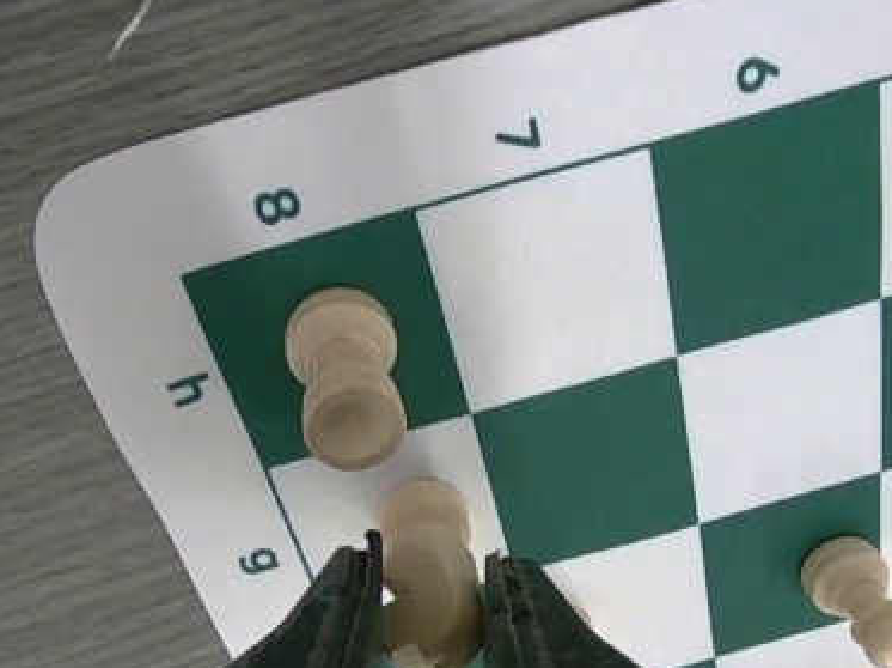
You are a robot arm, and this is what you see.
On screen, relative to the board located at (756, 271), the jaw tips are lower.
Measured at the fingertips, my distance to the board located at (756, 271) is 72 millimetres.
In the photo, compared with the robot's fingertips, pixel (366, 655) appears lower.
